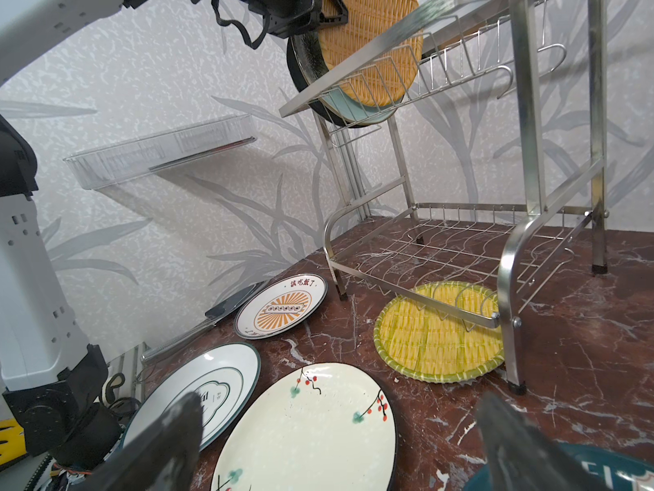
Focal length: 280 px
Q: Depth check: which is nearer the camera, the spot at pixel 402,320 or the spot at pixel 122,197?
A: The spot at pixel 402,320
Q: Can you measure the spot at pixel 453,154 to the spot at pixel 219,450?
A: Roughly 26.8 inches
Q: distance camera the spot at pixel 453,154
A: Roughly 25.2 inches
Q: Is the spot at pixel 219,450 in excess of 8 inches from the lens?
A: Yes
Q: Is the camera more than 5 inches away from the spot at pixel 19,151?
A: Yes
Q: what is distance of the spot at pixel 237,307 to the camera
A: Roughly 25.0 inches
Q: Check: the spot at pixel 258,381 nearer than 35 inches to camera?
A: Yes
